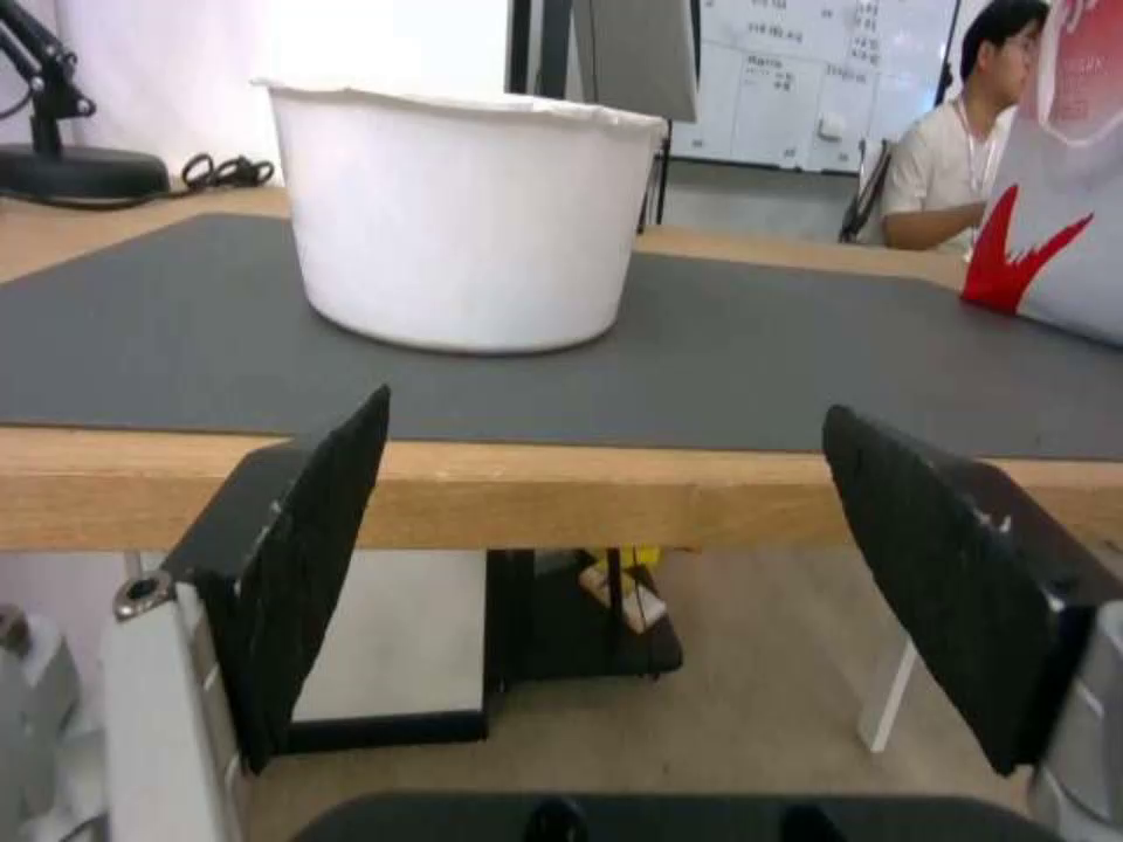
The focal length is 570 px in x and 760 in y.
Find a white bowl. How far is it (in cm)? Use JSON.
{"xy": [463, 216], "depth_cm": 26.9}
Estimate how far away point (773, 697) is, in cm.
127.8
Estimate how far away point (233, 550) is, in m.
0.080
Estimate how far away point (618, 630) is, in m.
1.299
